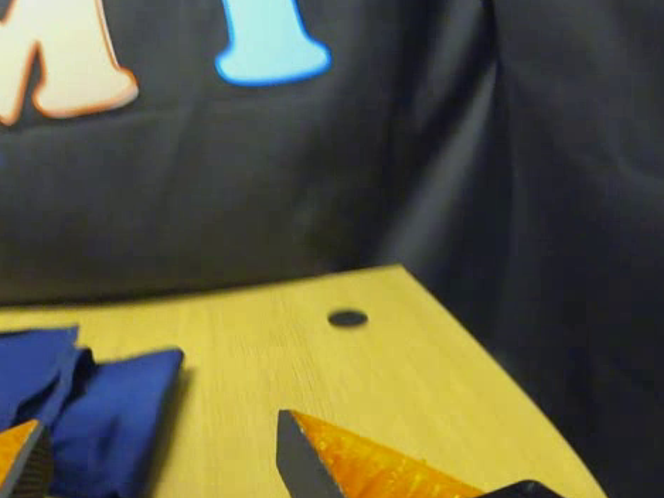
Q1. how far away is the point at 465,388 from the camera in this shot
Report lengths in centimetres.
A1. Approx. 47 cm

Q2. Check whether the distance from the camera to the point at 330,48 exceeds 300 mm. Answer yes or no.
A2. Yes

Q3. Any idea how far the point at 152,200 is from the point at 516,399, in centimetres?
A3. Approx. 56 cm

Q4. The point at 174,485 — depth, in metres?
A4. Approx. 0.33 m

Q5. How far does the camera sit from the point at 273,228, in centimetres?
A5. Approx. 69 cm

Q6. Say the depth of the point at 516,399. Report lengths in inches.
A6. Approx. 17 in

